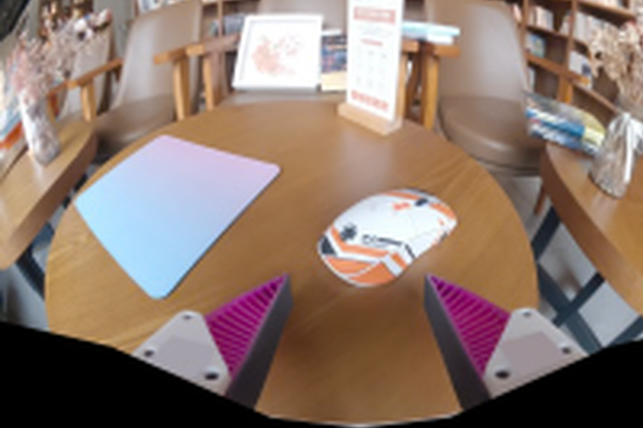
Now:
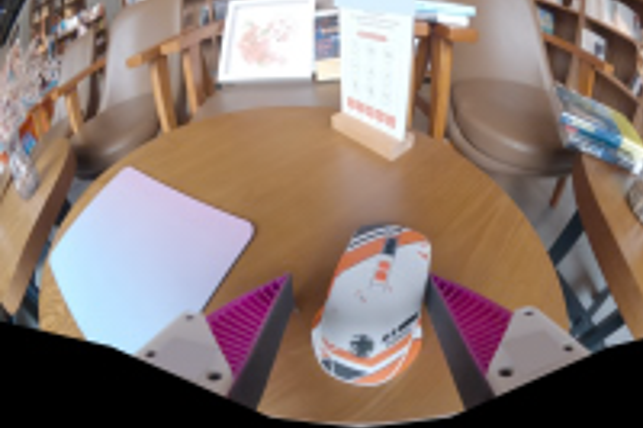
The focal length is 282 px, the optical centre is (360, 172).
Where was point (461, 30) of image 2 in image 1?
[446, 47]
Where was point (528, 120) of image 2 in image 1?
[507, 127]
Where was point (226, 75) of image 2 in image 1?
[241, 81]
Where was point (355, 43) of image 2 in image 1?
[359, 48]
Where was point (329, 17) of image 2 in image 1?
[333, 36]
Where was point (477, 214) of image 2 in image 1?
[449, 169]
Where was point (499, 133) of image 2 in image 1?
[479, 135]
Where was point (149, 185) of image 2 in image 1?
[185, 145]
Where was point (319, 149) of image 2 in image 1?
[328, 127]
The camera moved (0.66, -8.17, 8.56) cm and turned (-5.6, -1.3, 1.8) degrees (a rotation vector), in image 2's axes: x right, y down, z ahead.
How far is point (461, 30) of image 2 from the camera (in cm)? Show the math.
Match in image 1: (446, 47)
Lens distortion: too large to triangulate
Depth ≈ 48.9 cm
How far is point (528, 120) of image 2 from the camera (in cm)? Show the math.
Match in image 1: (507, 127)
Lens distortion: too large to triangulate
Depth ≈ 61.0 cm
